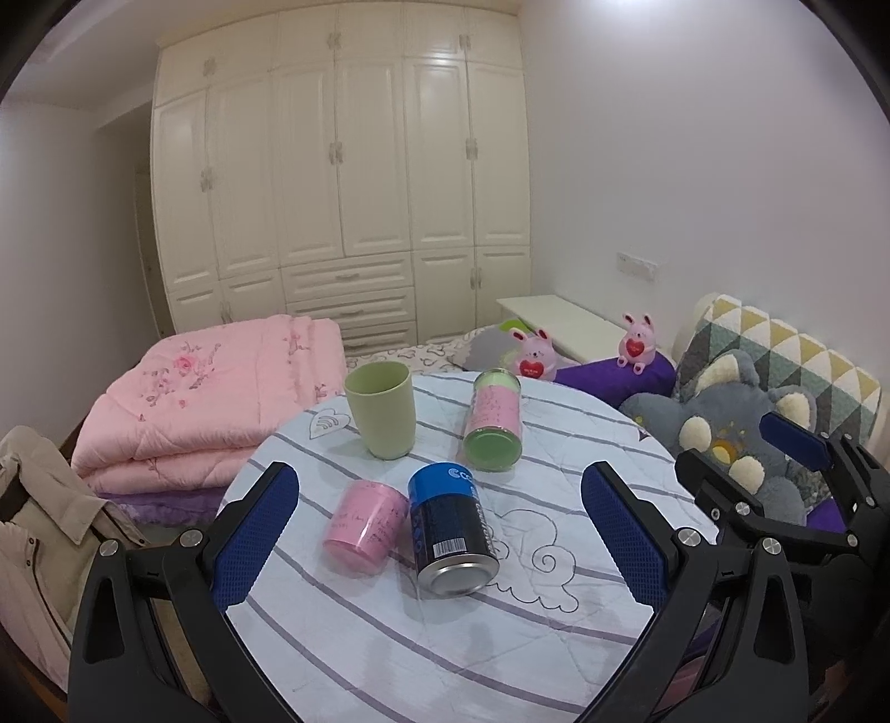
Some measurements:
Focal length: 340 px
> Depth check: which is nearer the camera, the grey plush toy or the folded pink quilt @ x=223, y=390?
The grey plush toy.
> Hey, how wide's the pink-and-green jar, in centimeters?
About 6.1 centimeters.
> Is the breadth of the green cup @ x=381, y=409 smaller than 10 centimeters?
Yes.
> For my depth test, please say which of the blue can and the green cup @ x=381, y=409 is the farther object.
The green cup.
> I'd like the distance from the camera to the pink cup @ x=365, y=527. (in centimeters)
About 25.1 centimeters.
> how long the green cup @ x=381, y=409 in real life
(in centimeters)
About 12.0 centimeters.
